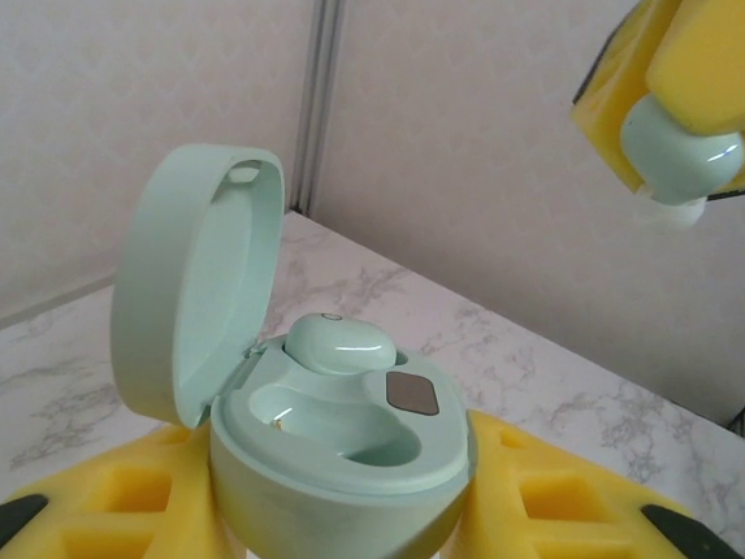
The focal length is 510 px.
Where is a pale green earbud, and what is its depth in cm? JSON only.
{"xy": [330, 343], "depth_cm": 9.1}
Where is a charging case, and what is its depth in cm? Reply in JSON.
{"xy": [342, 473], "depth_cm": 5.9}
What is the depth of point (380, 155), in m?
0.822
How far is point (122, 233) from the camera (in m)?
0.656
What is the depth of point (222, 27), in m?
0.632
